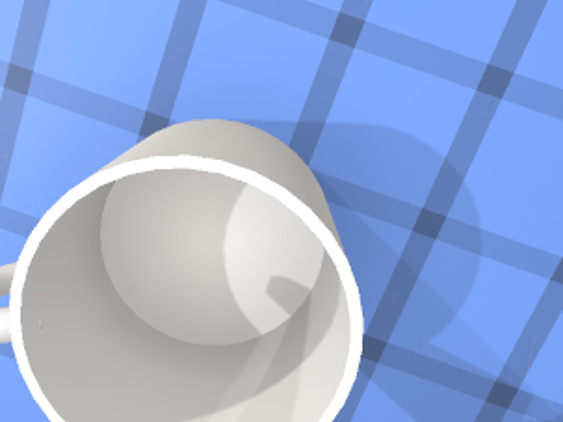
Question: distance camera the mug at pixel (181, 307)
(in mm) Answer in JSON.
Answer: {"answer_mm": 248}

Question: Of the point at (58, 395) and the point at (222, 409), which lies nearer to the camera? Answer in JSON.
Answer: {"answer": "point at (58, 395)"}

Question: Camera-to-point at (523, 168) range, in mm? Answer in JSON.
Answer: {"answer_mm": 242}

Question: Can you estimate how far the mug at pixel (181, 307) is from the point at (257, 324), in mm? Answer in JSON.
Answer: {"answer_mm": 29}

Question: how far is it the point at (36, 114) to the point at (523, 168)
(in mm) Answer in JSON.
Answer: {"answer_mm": 172}

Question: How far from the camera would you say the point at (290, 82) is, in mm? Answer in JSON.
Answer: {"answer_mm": 234}

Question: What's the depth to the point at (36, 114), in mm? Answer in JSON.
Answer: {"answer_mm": 235}

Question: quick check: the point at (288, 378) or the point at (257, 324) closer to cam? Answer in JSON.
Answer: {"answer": "point at (288, 378)"}

